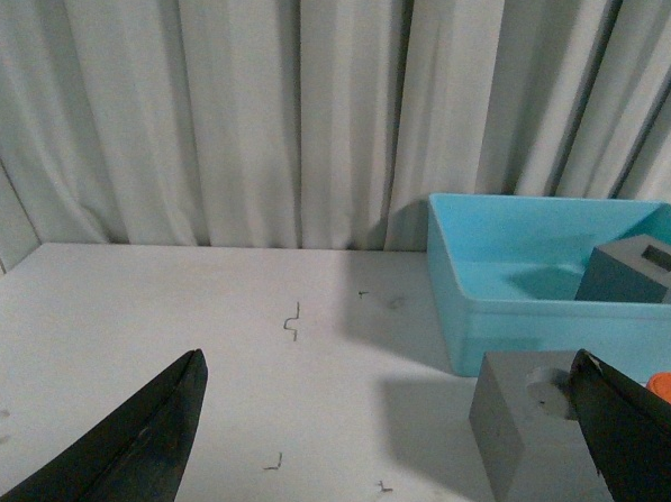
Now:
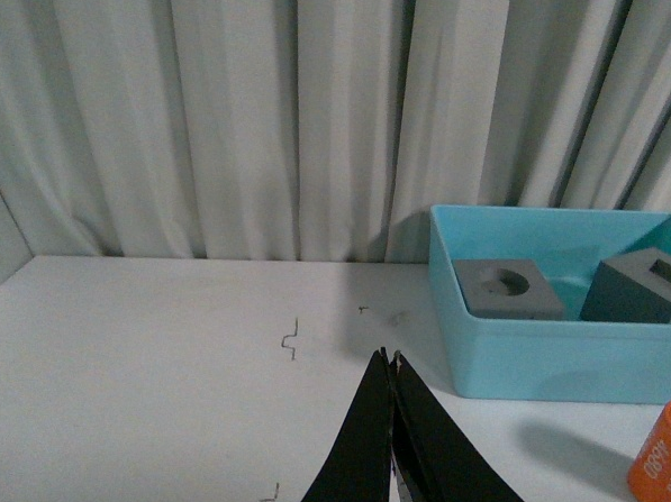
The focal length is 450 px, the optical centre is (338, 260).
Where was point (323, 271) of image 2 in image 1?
[324, 258]
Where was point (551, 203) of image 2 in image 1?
[546, 192]
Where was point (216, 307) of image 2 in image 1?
[220, 292]
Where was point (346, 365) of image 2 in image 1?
[346, 346]
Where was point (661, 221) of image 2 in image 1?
[653, 210]
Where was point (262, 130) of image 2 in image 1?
[265, 120]
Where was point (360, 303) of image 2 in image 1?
[360, 289]
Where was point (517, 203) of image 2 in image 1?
[513, 192]
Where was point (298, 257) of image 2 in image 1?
[299, 245]
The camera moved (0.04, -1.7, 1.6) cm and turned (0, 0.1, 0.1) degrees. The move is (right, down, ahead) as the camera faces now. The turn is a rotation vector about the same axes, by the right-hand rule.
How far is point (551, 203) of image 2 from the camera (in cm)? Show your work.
Match in image 1: (546, 192)
Lens distortion: small
With the camera's turn undone = (546, 192) rotated by (0, -0.1, -0.1) degrees = (545, 192)
Disparity in y = 192 - 203 = -11 px
Pixels from centre = 192 - 260 = -68 px
Depth = (focal length · move down - pixels from centre · move ahead) / disparity = (450 · (-1.7) - (-68) · 1.6) / (-11) = (-765 - (-108.8)) / (-11) = -656.2 / (-11) = 59.7 cm
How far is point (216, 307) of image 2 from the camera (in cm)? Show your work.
Match in image 1: (220, 292)
Lens distortion: small
With the camera's turn undone = (220, 292) rotated by (0, -0.1, -0.1) degrees = (219, 292)
Disparity in y = 292 - 307 = -15 px
Pixels from centre = 292 - 260 = 32 px
Depth = (focal length · move down - pixels from centre · move ahead) / disparity = (450 · (-1.7) - 32 · 1.6) / (-15) = (-765 - 51.2) / (-15) = -816.2 / (-15) = 54.4 cm
